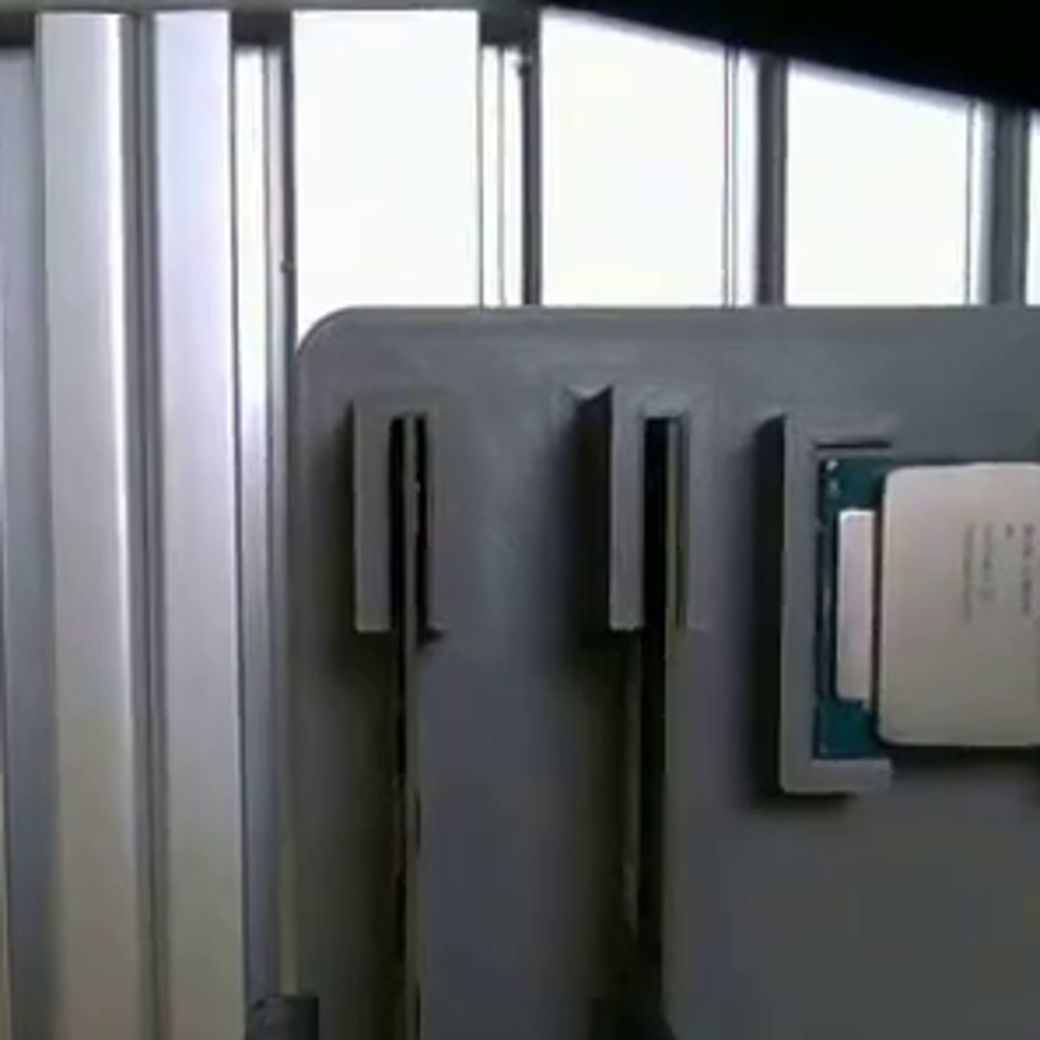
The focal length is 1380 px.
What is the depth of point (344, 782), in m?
0.224
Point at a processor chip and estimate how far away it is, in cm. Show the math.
Pixel: (1003, 558)
Opposite edges: (1010, 463), (1010, 744)
Size in pixels = 744 - 463 = 281 px
True size: about 4.2 cm
Distance from the camera = focal length * true size / size in pixels = 1380 * 4.2 / 281 = 20.6 cm
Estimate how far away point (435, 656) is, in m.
0.220
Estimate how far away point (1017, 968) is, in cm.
22.4
